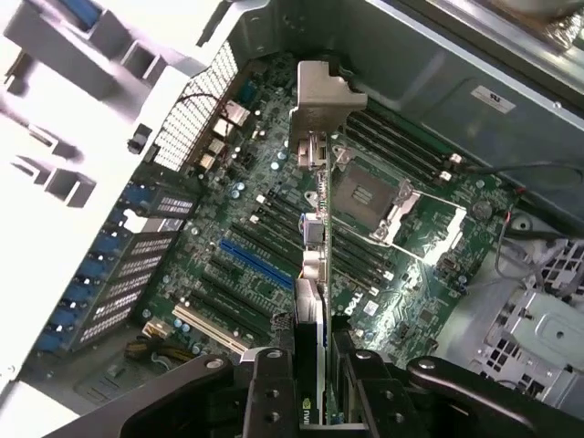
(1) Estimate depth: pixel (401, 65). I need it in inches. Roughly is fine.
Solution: 11 inches
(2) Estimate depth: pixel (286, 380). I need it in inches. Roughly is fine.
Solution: 4 inches
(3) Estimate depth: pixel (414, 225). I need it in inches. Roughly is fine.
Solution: 15 inches
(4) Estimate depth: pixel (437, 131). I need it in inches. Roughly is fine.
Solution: 14 inches
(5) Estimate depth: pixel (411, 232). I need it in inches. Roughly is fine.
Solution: 15 inches
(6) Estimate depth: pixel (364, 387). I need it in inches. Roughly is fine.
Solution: 3 inches
